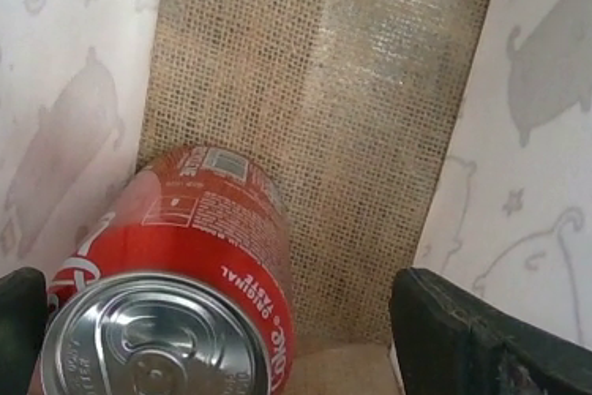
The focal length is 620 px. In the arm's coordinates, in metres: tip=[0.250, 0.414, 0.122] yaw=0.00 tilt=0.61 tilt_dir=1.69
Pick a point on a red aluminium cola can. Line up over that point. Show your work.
Red aluminium cola can: at (169, 348)
Going straight down, the gripper lands at: (220, 278)
Offset right in the picture ≈ -0.010 m
Offset up in the picture ≈ -0.012 m
Picture right, in the arm's axes = (cos(yaw), sin(yaw)) = (cos(0.00), sin(0.00)) = (1.000, 0.000)
Picture up, in the arm's axes = (-sin(yaw), cos(yaw)) = (0.000, 1.000)
Move = offset right × picture right + offset up × picture up = -0.010 × (1.000, 0.000) + (-0.012) × (0.000, 1.000) = (-0.010, -0.012) m
New position = tip + move = (0.250, 0.414) + (-0.010, -0.012) = (0.240, 0.402) m
Distance to move = √((-0.010)² + (-0.012)²) = 0.016 m
Lined up already (within 0.02 m)? 0.016 < 0.02, so yes
